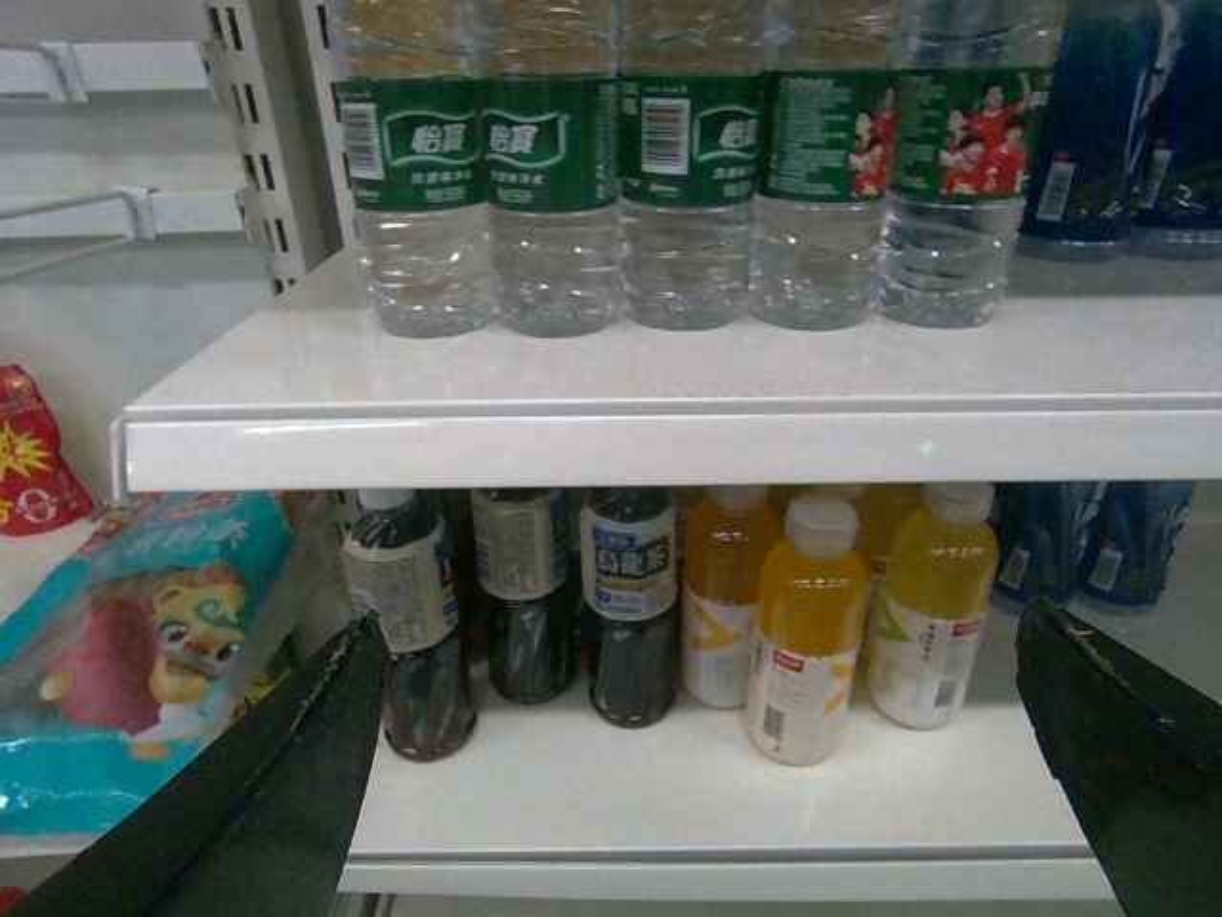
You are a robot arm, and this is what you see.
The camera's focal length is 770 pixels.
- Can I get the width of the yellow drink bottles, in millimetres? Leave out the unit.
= 63
